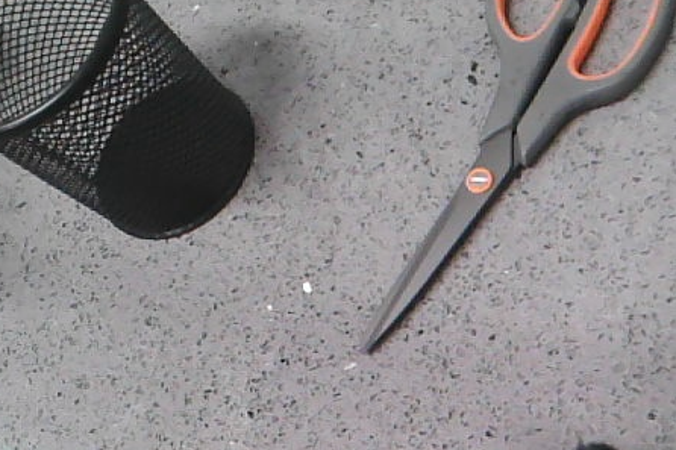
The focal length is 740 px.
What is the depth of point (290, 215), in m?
0.32
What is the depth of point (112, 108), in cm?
26.1
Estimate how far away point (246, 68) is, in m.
0.35
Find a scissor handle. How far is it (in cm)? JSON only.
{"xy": [569, 93], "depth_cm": 28.6}
